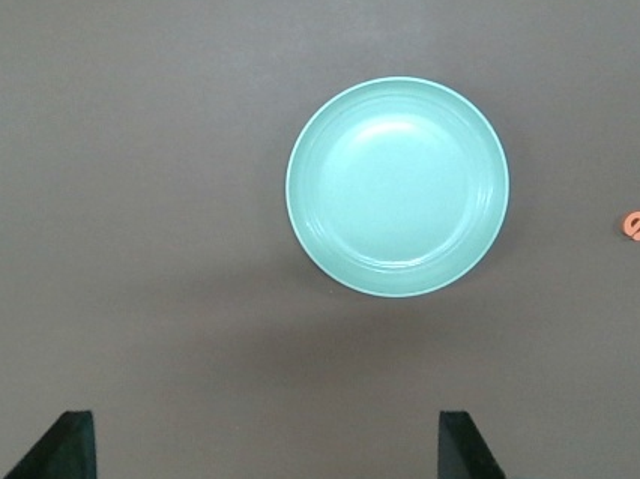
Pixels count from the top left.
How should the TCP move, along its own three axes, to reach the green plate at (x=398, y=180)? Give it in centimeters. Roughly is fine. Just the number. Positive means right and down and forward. 10, -5, 38
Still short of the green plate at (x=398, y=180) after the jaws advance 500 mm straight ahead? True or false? false
